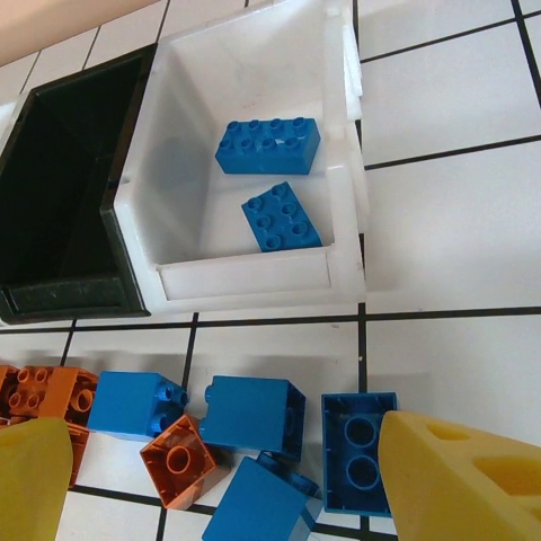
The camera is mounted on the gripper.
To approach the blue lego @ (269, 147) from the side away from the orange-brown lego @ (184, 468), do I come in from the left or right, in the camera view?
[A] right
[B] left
A
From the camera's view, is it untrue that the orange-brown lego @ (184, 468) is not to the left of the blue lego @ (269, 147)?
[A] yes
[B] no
A
